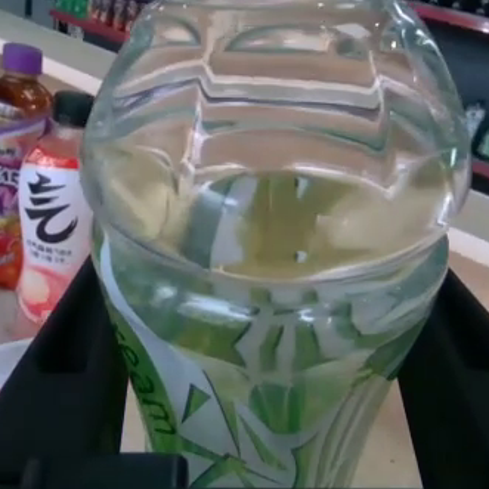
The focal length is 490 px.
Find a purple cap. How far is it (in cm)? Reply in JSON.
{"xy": [22, 58], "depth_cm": 38.5}
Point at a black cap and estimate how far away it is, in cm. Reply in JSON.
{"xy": [71, 102], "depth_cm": 32.4}
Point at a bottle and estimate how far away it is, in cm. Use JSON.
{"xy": [15, 96], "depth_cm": 39.1}
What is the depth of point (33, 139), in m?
0.399
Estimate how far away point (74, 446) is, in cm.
6.7
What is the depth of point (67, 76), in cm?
55.6
